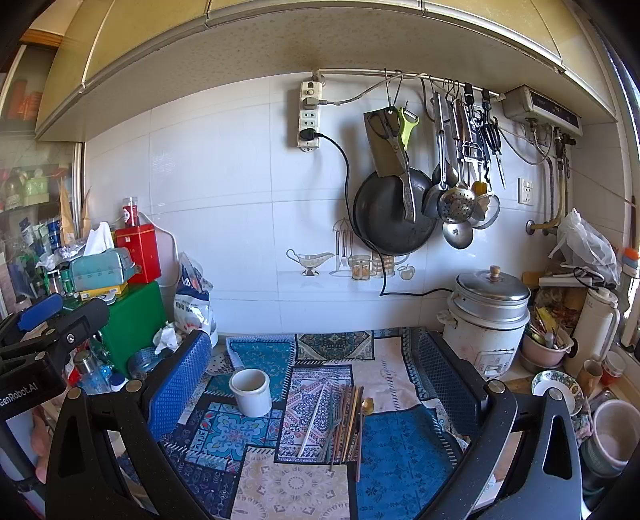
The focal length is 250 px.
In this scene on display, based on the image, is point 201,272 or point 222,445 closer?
point 222,445

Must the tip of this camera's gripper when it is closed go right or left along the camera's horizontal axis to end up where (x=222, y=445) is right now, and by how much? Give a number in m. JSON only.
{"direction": "left", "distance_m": 0.193}

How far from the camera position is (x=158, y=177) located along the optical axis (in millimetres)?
653

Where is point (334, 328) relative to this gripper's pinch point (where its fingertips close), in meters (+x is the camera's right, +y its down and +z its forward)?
(0.066, 0.163, 0.619)

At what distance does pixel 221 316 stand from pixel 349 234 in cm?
48.8

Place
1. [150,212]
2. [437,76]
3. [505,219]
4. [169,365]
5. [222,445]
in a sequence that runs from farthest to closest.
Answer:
[150,212], [505,219], [437,76], [222,445], [169,365]

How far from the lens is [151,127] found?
605 millimetres

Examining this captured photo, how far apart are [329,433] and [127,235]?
2.609 feet

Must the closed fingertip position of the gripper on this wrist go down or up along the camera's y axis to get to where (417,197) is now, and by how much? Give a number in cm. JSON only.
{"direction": "up", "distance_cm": 19.7}

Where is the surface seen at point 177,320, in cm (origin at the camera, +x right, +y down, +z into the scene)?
(-42.4, 17.5, 67.5)

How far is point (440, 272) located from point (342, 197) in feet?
1.200

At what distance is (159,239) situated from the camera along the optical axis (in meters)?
0.708

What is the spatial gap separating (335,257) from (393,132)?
1.206 feet

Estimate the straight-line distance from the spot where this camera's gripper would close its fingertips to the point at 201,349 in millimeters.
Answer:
59

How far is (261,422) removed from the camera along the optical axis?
0.475 meters

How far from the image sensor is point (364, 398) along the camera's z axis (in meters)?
0.542

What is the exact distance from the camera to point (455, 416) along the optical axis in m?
0.071

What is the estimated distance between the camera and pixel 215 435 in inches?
16.61

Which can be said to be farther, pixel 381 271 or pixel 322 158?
pixel 381 271

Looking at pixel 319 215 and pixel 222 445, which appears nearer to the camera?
pixel 222 445

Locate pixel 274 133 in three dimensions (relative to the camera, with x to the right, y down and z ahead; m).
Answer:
(-0.104, -0.358, 0.601)

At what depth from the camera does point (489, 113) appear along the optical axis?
50.0 cm

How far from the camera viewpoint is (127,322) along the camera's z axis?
1.777ft

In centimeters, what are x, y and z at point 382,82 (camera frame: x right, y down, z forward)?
(16.4, -42.8, 44.9)

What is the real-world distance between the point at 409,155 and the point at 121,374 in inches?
38.99

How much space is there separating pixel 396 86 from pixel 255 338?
0.868 meters

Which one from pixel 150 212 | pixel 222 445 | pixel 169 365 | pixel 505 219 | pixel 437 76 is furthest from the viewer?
pixel 150 212
